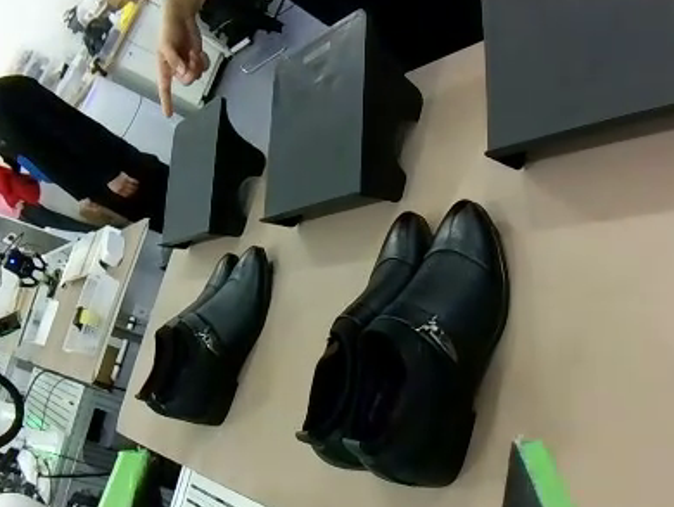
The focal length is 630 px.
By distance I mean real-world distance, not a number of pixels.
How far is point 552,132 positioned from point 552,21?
10.3cm

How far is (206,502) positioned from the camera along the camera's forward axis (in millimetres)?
1061

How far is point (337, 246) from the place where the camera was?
0.81m

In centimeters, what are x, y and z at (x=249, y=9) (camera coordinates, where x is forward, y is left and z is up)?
(362.0, 52.0, 149.7)

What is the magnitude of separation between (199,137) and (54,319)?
189.3cm

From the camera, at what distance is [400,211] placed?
729mm

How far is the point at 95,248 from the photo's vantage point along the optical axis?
233.0 cm

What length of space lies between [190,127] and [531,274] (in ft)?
2.58

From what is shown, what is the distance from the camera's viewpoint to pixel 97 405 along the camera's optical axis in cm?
200.3

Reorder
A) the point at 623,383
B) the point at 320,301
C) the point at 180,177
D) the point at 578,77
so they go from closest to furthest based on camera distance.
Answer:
the point at 623,383 < the point at 578,77 < the point at 320,301 < the point at 180,177

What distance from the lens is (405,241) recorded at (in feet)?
2.08

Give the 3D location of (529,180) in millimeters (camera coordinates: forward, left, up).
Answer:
(584, -186, 71)

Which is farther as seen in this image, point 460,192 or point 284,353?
point 284,353

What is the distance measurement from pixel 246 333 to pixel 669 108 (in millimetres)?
620

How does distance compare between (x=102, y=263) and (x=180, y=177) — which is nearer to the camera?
(x=180, y=177)

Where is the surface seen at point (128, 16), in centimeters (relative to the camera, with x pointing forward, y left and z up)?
(344.2, 123.0, 143.8)

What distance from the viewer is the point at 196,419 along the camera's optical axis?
2.722 ft

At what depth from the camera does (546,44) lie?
1.681ft

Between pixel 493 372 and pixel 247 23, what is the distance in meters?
3.57

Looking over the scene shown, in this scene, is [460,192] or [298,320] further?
[298,320]

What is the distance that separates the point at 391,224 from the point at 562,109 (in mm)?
239

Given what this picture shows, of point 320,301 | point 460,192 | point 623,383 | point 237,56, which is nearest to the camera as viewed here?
point 623,383

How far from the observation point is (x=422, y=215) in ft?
2.27
